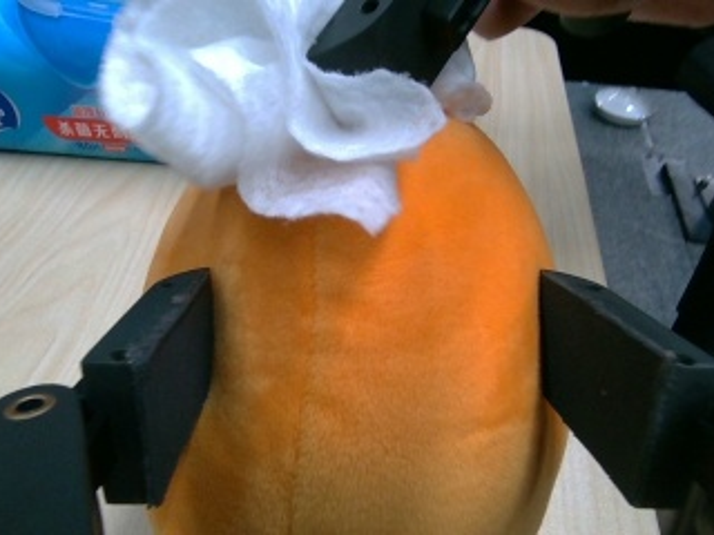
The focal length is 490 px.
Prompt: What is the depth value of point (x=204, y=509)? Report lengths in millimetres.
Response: 82 mm

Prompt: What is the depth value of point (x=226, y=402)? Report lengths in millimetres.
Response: 81 mm

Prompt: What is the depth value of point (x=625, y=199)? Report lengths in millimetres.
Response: 1236 mm

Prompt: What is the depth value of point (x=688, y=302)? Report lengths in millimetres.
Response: 434 mm

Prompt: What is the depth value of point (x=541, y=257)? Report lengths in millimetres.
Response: 100 mm

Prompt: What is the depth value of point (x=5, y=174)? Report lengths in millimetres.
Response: 258 mm

